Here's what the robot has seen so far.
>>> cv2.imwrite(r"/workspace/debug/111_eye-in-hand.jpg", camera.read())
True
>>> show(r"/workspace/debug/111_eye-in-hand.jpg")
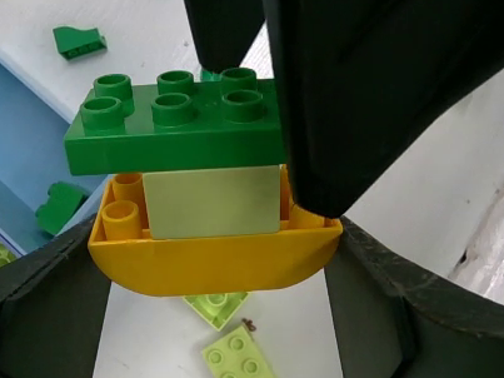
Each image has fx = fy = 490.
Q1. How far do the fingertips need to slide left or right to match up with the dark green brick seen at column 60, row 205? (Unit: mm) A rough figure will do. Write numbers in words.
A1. left: one hundred five millimetres

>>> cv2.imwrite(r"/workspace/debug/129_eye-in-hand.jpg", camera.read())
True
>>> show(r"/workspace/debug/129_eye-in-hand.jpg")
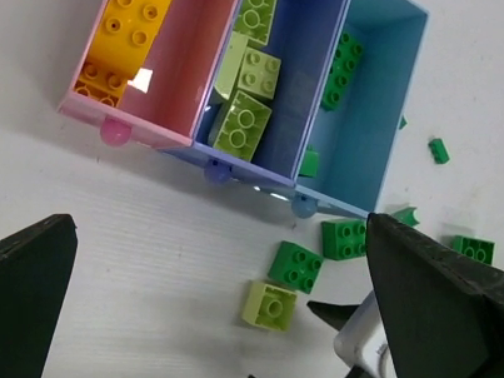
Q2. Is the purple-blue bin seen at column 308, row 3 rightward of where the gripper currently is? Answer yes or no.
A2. yes

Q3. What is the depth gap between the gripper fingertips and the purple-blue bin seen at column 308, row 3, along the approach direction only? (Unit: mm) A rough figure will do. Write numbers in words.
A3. two hundred fifty-eight millimetres

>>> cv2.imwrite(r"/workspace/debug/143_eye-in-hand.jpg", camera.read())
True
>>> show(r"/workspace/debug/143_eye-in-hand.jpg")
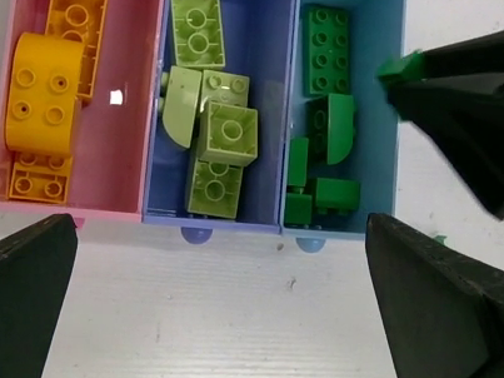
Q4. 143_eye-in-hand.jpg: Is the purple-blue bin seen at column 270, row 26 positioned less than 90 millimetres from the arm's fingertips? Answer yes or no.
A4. no

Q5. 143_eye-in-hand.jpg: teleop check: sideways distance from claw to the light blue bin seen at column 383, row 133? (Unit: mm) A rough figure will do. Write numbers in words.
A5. right: ninety-eight millimetres

